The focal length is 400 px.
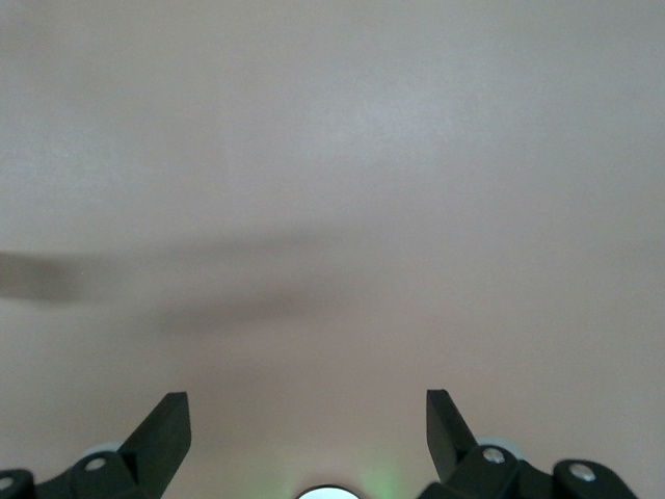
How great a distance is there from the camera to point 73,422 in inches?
26.17

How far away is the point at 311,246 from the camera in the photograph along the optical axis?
2.016 ft

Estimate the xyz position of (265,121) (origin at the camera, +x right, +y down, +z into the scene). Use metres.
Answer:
(-0.100, -0.188, 0.579)

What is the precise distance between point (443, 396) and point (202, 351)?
575mm

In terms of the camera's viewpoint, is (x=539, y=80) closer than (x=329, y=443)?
Yes

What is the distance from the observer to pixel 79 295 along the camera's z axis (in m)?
0.62

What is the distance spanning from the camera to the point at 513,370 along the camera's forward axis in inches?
25.79

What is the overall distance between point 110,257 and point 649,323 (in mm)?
859

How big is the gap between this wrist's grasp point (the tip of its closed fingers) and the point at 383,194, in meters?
0.47

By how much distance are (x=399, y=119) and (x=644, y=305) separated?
490mm

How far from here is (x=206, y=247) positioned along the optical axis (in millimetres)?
613

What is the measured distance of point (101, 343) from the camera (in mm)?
640

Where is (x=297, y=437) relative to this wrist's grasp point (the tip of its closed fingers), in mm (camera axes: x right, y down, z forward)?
(-52, 253, 510)

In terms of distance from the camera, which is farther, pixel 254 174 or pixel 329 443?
pixel 329 443

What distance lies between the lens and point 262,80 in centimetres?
56.9

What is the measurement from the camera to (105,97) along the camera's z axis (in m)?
0.57

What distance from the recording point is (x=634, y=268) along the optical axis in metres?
0.62

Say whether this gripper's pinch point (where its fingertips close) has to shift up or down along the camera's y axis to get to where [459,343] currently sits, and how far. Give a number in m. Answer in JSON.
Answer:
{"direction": "down", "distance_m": 0.089}

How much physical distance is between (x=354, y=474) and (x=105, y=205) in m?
0.60

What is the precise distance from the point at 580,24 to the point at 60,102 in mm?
745

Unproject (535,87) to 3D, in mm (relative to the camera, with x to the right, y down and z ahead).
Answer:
(288, -235, 573)

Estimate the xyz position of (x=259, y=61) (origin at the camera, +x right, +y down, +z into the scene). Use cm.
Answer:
(-10.7, -26.7, 56.4)

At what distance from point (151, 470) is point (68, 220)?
608 mm

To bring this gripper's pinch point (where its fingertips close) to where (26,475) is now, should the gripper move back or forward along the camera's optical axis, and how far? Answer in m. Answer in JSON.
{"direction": "back", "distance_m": 0.064}

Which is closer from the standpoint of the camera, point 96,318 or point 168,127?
point 168,127
